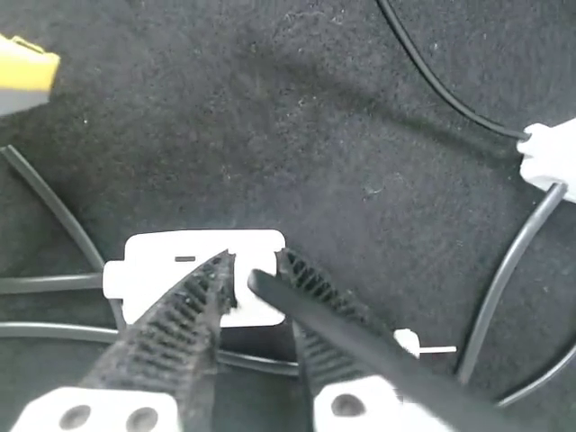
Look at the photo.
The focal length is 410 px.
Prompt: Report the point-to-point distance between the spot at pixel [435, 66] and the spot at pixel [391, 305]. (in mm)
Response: 92

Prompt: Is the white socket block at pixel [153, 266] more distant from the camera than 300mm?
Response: Nope

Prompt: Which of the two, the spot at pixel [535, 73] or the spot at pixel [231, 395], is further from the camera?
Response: spot at pixel [535, 73]

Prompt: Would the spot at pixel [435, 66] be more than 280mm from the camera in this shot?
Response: Nope

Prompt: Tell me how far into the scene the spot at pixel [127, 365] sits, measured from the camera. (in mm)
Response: 85

